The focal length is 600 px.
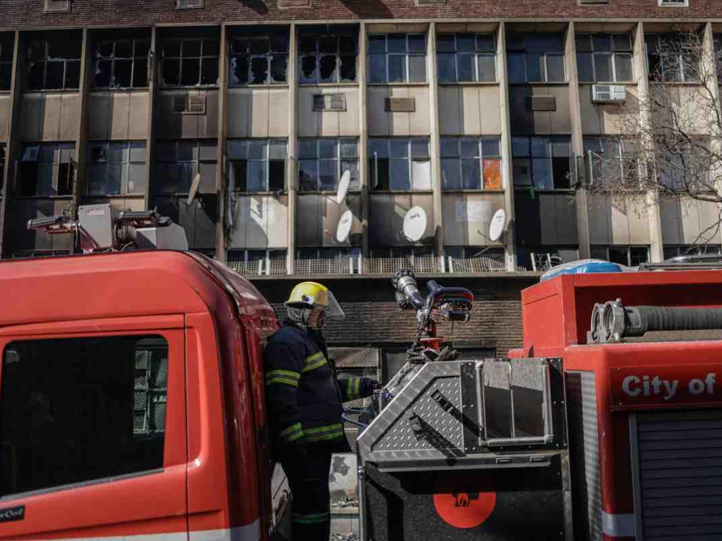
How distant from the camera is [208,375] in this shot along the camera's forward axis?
255 cm

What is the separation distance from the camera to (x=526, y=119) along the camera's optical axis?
19.1 m

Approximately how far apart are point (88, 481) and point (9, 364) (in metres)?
0.62

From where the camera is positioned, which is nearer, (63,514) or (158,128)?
(63,514)

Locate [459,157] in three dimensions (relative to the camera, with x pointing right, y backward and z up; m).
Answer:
(3.05, -18.80, 3.54)

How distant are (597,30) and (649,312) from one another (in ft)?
64.0

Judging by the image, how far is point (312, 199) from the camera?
726 inches

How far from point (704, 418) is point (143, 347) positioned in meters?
2.46

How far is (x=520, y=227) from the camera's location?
18412 millimetres

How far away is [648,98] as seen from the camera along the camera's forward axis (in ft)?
49.4

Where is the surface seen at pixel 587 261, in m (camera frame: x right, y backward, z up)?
(1.61, -4.32, 0.07)

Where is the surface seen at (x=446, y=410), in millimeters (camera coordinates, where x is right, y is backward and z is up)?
(402, -2849, -664)

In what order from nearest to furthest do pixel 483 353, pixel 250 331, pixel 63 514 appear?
pixel 63 514 < pixel 250 331 < pixel 483 353

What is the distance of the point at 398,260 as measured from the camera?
1799cm

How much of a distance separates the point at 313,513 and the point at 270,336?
1004 millimetres

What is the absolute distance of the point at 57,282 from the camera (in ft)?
8.67

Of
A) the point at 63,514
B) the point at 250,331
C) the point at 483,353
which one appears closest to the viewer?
the point at 63,514

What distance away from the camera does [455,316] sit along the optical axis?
4.69 meters

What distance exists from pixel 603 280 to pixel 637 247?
55.7 feet

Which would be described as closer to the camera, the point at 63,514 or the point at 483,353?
the point at 63,514

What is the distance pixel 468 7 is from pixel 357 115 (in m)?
5.14

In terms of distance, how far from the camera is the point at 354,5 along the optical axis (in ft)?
63.6

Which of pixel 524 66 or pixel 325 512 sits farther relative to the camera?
pixel 524 66
